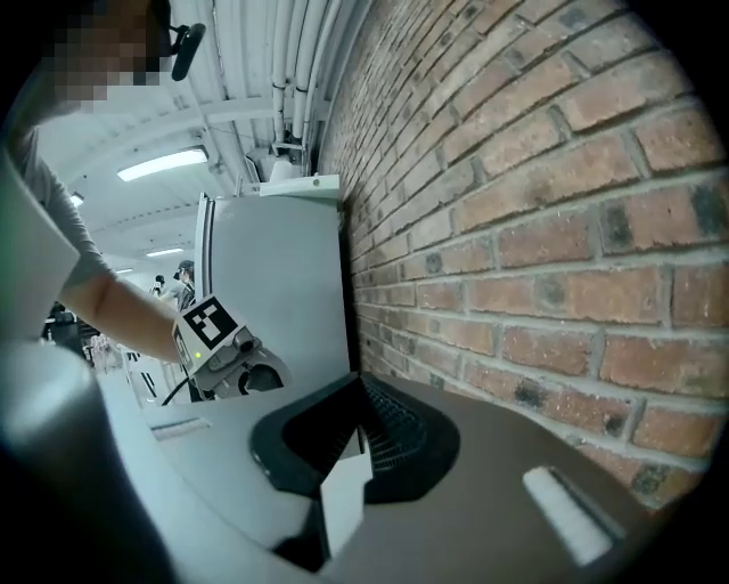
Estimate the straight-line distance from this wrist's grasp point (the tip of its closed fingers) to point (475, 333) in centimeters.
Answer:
21.0

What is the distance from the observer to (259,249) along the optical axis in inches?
22.02

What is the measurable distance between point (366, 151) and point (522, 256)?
0.596 m

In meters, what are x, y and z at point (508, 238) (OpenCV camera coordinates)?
(0.174, -0.063, 0.169)

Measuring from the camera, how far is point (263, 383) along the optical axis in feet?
0.692

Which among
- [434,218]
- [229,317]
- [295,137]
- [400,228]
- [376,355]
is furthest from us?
[295,137]

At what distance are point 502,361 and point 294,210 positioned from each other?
74.4 centimetres

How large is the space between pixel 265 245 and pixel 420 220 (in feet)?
1.753

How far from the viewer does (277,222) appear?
0.584m

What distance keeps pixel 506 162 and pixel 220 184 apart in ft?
11.097

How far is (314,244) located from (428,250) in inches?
18.32

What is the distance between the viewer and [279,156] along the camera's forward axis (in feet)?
4.682

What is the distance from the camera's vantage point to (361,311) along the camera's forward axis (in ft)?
2.277

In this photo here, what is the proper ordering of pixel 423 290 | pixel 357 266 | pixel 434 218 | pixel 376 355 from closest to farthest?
pixel 434 218, pixel 423 290, pixel 376 355, pixel 357 266

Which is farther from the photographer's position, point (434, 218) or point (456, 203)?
point (434, 218)

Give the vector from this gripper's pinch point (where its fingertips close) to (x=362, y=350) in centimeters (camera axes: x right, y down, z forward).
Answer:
(-0.2, 20.5, 61.2)

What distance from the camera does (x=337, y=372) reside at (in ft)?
2.180

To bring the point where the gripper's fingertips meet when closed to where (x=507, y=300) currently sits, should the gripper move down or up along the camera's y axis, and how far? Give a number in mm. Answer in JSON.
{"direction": "up", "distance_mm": 41}

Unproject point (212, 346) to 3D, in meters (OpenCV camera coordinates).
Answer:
(-0.176, 0.064, 0.156)

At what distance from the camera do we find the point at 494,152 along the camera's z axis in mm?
155

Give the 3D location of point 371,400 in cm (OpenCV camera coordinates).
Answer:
(0.4, 6.0, 8.5)

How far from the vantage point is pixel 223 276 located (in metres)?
0.508

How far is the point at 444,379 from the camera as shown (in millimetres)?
288

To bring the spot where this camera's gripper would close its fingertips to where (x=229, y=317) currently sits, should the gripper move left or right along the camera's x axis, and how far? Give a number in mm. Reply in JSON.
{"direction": "left", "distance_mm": 171}

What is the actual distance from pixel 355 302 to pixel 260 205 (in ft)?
1.814

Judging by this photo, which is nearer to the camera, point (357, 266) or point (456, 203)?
point (456, 203)
